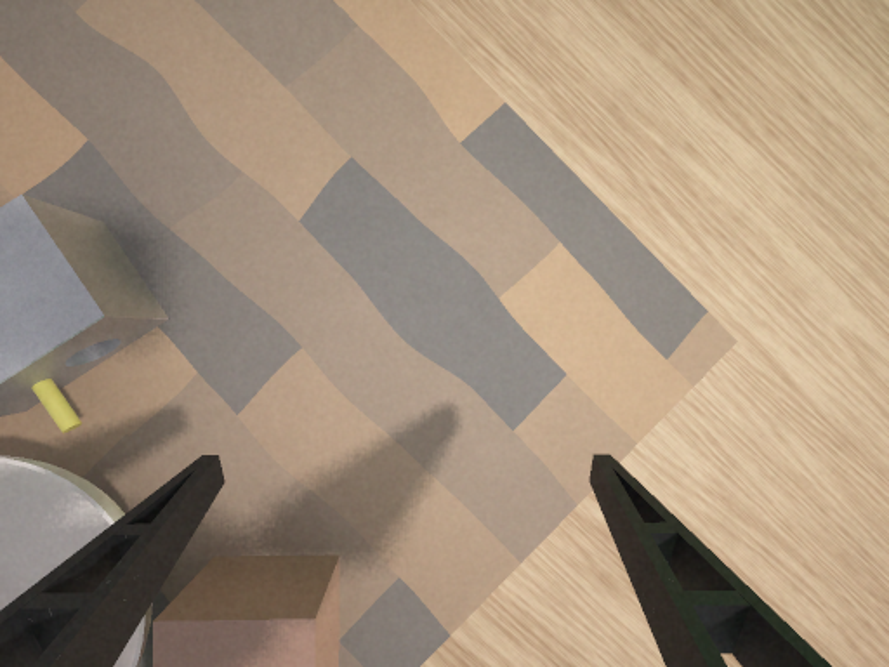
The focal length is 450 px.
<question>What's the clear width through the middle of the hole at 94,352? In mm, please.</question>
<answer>20</answer>
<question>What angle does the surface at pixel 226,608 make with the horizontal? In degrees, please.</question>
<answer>90</answer>
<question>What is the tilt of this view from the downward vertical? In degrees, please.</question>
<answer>2</answer>
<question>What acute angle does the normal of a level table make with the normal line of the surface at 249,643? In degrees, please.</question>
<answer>0</answer>
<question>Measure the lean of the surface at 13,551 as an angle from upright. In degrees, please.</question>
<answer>90</answer>
